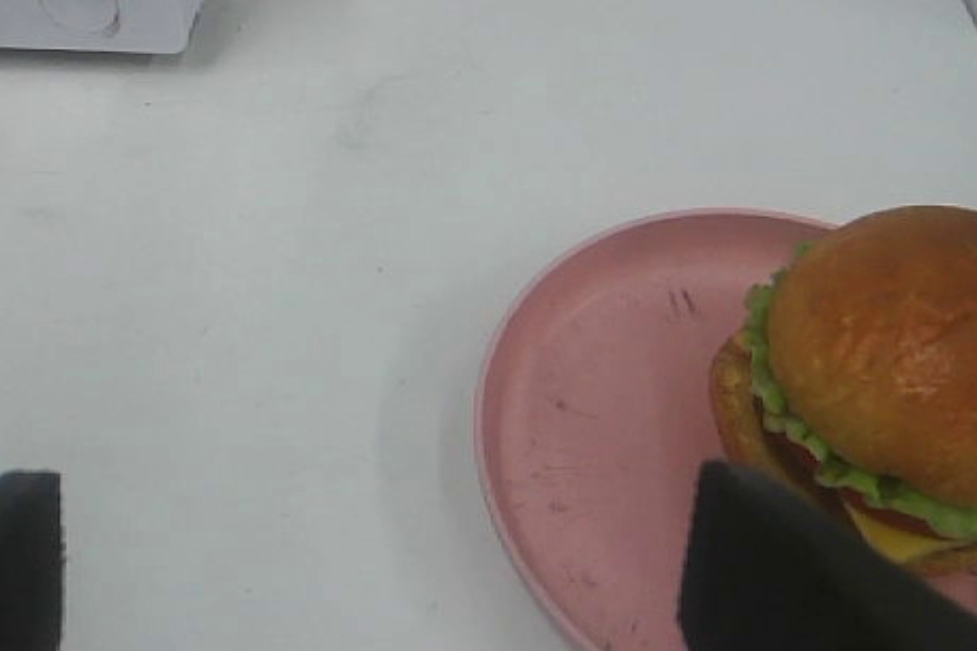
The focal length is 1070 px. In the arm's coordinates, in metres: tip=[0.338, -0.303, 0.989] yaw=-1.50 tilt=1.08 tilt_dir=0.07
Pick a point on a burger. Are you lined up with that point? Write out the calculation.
Burger: pixel (903, 384)
Spot straight below the gripper: below the picture
Error right in the picture ≈ 0.154 m
Error up in the picture ≈ 0.120 m
Picture right, in the arm's axes = (cos(yaw), sin(yaw)) = (cos(-1.50), sin(-1.50)) = (0.071, -0.997)
Picture up, in the arm's axes = (-sin(yaw), cos(yaw)) = (0.997, 0.071)
Move = error right × picture right + error up × picture up = 0.154 × (0.071, -0.997) + 0.120 × (0.997, 0.071) = (0.131, -0.145) m
Goal = tip + move = (0.338, -0.303) + (0.131, -0.145) = (0.469, -0.448) m
Length of the move = √(0.131² + (-0.145)²) = 0.195 m
Lined up (within 0.02 m)? 0.195 ≥ 0.02, so no
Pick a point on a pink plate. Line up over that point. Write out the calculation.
Pink plate: pixel (590, 457)
Spot straight below the gripper: below the picture
Error right in the picture ≈ 0.084 m
Error up in the picture ≈ 0.149 m
Picture right, in the arm's axes = (cos(yaw), sin(yaw)) = (cos(-1.50), sin(-1.50)) = (0.071, -0.997)
Picture up, in the arm's axes = (-sin(yaw), cos(yaw)) = (0.997, 0.071)
Move = error right × picture right + error up × picture up = 0.084 × (0.071, -0.997) + 0.149 × (0.997, 0.071) = (0.155, -0.073) m
Goal = tip + move = (0.338, -0.303) + (0.155, -0.073) = (0.493, -0.376) m
Length of the move = √(0.155² + (-0.073)²) = 0.171 m
Lined up already (within 0.02 m)? 0.171 ≥ 0.02, so no
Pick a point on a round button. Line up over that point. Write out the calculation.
Round button: pixel (76, 3)
Spot straight below the gripper: below the picture
Error right in the picture ≈ -0.131 m
Error up in the picture ≈ 0.362 m
Picture right, in the arm's axes = (cos(yaw), sin(yaw)) = (cos(-1.50), sin(-1.50)) = (0.071, -0.997)
Picture up, in the arm's axes = (-sin(yaw), cos(yaw)) = (0.997, 0.071)
Move = error right × picture right + error up × picture up = -0.131 × (0.071, -0.997) + 0.362 × (0.997, 0.071) = (0.352, 0.156) m
Goal = tip + move = (0.338, -0.303) + (0.352, 0.156) = (0.690, -0.147) m
Length of the move = √(0.352² + 0.156²) = 0.385 m
Lined up already (within 0.02 m)? 0.385 ≥ 0.02, so no
